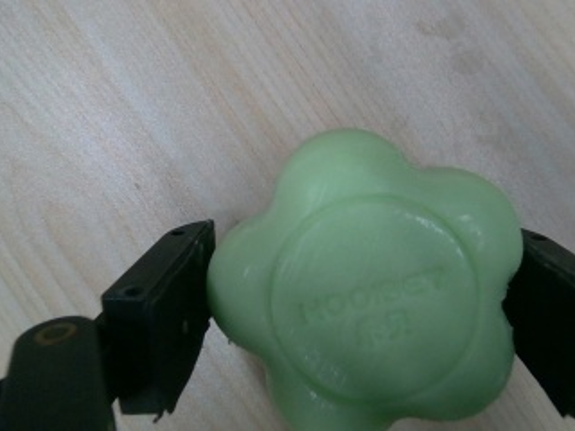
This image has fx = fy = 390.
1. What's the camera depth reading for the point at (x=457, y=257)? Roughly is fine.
0.06 meters
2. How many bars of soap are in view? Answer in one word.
One
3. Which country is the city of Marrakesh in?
Morocco
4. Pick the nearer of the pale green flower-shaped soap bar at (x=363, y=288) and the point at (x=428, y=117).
the pale green flower-shaped soap bar at (x=363, y=288)
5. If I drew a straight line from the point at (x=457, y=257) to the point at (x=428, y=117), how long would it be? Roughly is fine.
0.05 meters
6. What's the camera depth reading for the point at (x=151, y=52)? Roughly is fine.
0.11 meters
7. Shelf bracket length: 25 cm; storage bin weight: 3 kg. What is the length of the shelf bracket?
The shelf bracket is 25 cm long.
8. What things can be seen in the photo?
A green soap bar, black gripper jaws and a light wood-grain surface are in view.
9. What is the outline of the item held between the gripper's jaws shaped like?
It is shaped like a flower with rounded petals.
